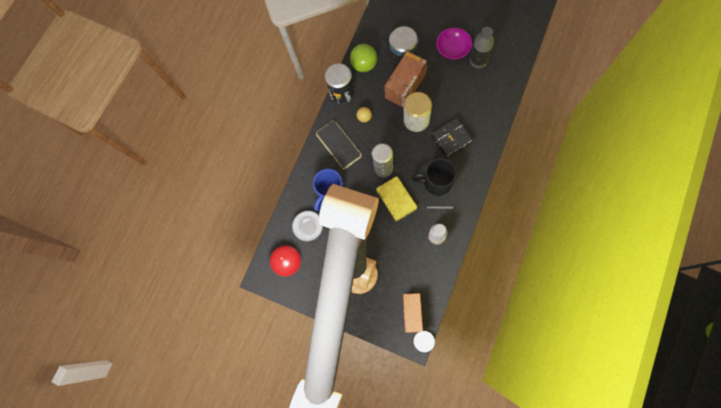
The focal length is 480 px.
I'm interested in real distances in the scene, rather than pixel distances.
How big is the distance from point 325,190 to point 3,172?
6.407 ft

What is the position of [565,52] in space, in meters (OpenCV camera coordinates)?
(0.984, -0.727, 2.296)

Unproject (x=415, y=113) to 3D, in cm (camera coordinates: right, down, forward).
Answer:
(14.7, -24.3, 128.5)

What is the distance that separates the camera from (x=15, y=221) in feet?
7.561

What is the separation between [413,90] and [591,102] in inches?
36.07

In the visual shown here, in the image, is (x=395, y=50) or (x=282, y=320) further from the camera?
(x=282, y=320)

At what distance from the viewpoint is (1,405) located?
6.885 ft

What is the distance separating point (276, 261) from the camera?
1.254 meters

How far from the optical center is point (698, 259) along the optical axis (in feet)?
6.630

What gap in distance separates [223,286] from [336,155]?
1.073 meters

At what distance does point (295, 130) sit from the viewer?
90.79 inches

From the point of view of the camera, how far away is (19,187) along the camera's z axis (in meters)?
2.346

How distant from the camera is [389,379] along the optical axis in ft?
6.565

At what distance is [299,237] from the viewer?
1310mm

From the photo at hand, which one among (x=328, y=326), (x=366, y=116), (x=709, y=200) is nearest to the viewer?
(x=328, y=326)

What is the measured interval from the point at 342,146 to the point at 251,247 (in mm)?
983

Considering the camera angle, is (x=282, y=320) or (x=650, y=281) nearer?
(x=650, y=281)

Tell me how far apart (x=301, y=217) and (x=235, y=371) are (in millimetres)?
1059

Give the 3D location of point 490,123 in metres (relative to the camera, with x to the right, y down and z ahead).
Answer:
(0.373, -0.231, 1.378)

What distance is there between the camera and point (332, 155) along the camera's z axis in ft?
4.539

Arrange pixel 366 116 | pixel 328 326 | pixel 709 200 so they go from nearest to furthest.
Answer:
pixel 328 326 < pixel 366 116 < pixel 709 200

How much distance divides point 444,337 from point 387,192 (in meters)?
0.964
